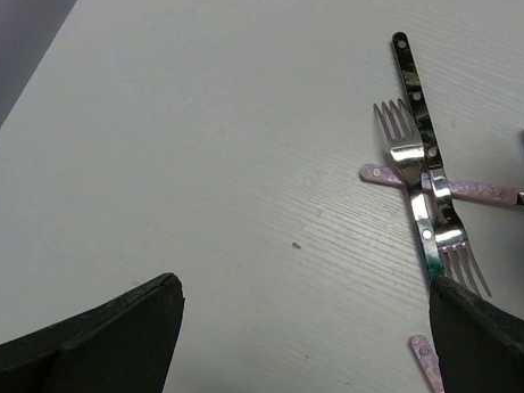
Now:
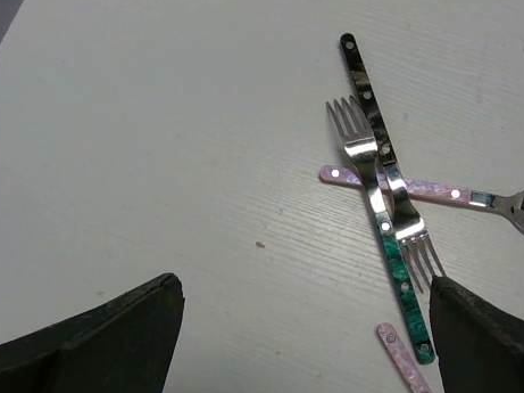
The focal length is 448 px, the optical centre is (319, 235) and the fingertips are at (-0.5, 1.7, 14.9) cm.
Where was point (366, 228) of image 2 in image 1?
[405, 236]
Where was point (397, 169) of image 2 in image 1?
[442, 173]
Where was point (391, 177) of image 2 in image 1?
[436, 182]
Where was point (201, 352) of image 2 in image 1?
[231, 349]
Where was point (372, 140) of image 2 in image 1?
[419, 147]
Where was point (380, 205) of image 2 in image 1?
[422, 212]
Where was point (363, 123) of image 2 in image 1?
[410, 127]
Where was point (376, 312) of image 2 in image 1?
[410, 323]
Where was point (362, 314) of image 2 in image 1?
[395, 324]
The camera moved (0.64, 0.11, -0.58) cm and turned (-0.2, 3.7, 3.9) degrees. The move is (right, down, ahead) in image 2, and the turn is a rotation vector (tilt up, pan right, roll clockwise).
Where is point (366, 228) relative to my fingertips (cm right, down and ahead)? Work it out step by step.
In image 1: (405, 236)
Lens distortion: small
Corrected for the turn = (405, 236) rotated by (0.2, -3.7, -3.9) degrees = (375, 230)
Disparity in x = 375 - 366 = 9 px, too small to triangulate
Depth by eye ≈ 33.8 cm
Right of the camera = (x - centre x) * depth / focal length = (366 - 319) * 33.8 / 448 = 3.5 cm
Down from the camera = (y - centre y) * depth / focal length = (228 - 235) * 33.8 / 448 = -0.5 cm
From the fingertips = (right, down, depth) - fingertips = (3.5, -0.5, 33.8) - (-0.5, 1.7, 14.9) = (4.0, -2.2, 18.9) cm
If I closed now, would that point be between the fingertips? no
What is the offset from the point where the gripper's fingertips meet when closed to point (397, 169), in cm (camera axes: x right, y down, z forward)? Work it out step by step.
In image 1: (442, 173)
Lens distortion: small
Corrected for the turn = (442, 173) rotated by (0.2, -3.7, -3.9) degrees = (407, 165)
Disparity in x = 407 - 397 = 10 px
Pixels from centre = 407 - 319 = 88 px
Depth = (focal length * move right - pixels from centre * move ahead) / disparity = (448 * 0.64 - 88 * (-0.58)) / 10 = (286.72 - (-51.04)) / 10 = 337.76 / 10 = 33.8 cm
Right of the camera = (x - centre x) * depth / focal length = (397 - 319) * 33.8 / 448 = 5.9 cm
Down from the camera = (y - centre y) * depth / focal length = (169 - 235) * 33.8 / 448 = -5.0 cm
From the fingertips = (right, down, depth) - fingertips = (5.9, -5.0, 33.8) - (-0.5, 1.7, 14.9) = (6.4, -6.7, 18.9) cm
If I closed now, would that point be between the fingertips? no
